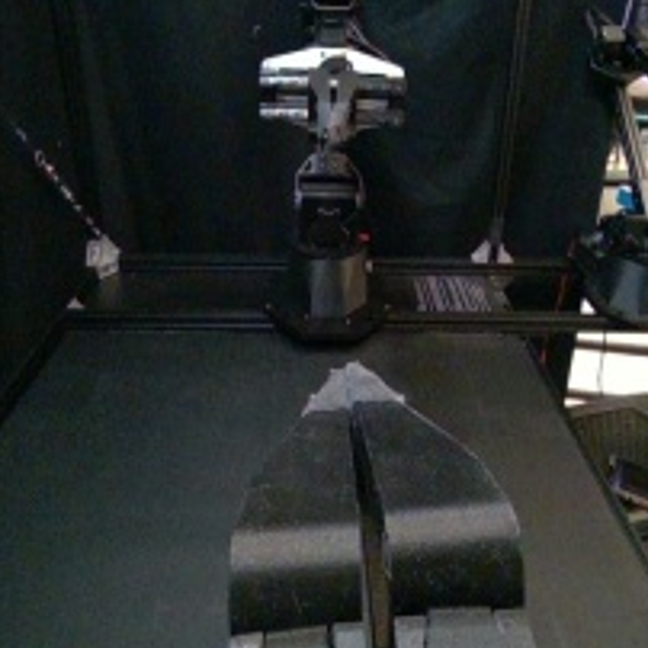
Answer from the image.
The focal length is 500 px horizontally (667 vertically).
Point x=341, y=235 is how far from the camera?
(A) 153 centimetres
(B) 76 centimetres
(C) 38 centimetres
(D) 307 centimetres
Answer: B
what is distance between point x=441, y=62 and point x=595, y=643
(A) 142 centimetres
(B) 35 centimetres
(C) 285 centimetres
(D) 70 centimetres
Answer: D
In this picture, how far from the camera is point x=78, y=489?
(A) 55 centimetres
(B) 39 centimetres
Answer: A
